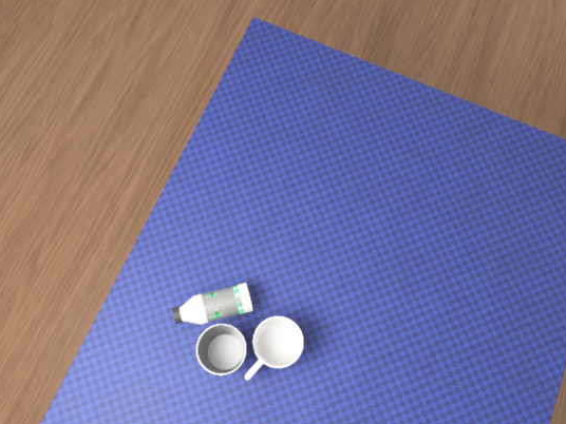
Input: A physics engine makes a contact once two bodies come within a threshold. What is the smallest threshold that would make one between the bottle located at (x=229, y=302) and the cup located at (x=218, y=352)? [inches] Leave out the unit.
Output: 0.9
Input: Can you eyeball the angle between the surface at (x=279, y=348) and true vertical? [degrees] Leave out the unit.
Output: 90
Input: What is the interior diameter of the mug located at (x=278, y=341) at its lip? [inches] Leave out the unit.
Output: 3.2
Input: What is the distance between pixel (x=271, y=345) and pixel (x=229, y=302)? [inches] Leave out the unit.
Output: 4.6
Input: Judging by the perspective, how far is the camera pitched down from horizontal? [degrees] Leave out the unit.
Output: 73
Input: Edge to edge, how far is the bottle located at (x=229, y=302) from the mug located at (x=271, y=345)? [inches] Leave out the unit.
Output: 1.3
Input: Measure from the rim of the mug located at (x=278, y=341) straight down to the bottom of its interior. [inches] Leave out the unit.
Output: 3.0
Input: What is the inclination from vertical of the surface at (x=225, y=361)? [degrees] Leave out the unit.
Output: 90
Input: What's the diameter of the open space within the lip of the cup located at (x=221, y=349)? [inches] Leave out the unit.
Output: 3.1
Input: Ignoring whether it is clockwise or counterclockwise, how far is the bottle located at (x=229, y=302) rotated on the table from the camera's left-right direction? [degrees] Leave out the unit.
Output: 15
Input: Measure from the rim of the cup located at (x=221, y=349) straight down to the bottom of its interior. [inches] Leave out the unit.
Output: 4.3
